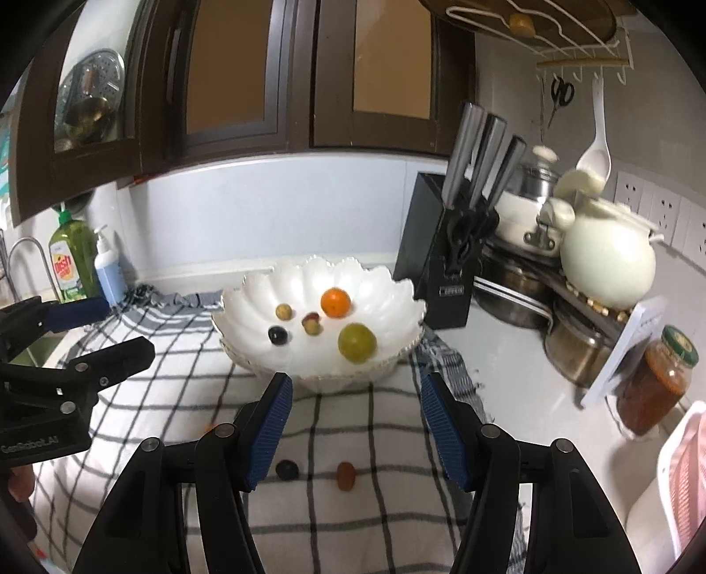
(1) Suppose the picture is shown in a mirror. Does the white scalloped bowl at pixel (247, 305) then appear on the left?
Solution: No
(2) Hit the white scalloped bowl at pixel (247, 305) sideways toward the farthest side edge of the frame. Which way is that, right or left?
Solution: Right
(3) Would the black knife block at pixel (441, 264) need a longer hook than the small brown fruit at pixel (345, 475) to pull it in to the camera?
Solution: Yes
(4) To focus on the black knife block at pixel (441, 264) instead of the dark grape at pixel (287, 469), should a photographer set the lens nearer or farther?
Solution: Farther
